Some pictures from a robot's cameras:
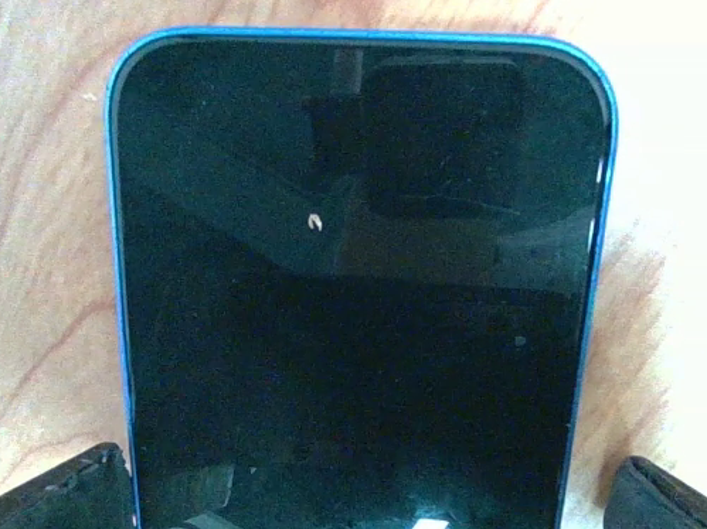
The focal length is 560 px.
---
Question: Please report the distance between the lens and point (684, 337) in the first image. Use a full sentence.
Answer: Along the camera's viewing axis, point (684, 337) in the first image is 0.086 meters out.

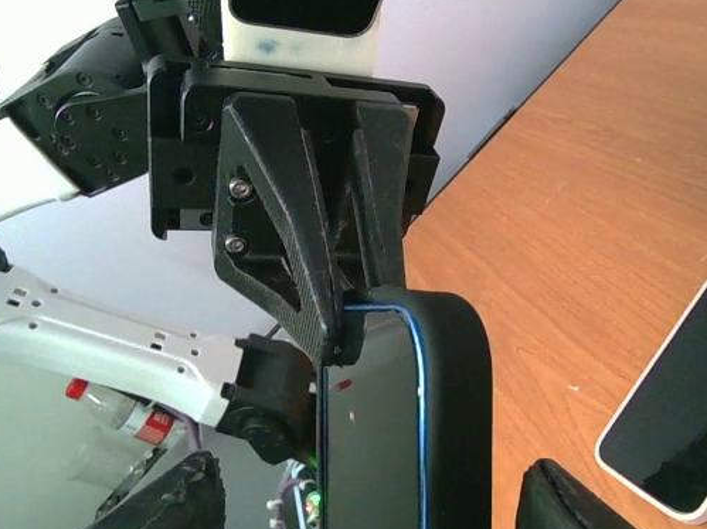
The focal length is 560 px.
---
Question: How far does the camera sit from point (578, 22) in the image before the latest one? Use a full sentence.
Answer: Seen from the camera, point (578, 22) in the image before the latest one lies at a depth of 0.078 meters.

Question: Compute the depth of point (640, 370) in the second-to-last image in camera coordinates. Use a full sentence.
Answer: Point (640, 370) in the second-to-last image appears at a camera distance of 0.088 meters.

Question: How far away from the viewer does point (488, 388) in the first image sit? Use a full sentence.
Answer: Point (488, 388) in the first image sits 0.085 meters from the camera.

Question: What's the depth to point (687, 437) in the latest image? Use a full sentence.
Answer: By my estimate, point (687, 437) in the latest image is 0.306 meters from the camera.

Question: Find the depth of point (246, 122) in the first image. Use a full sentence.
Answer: Point (246, 122) in the first image lies at roughly 0.079 meters from the camera.

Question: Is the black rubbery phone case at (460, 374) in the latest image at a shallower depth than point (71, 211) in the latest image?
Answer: Yes

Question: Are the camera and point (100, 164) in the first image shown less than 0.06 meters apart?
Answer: No

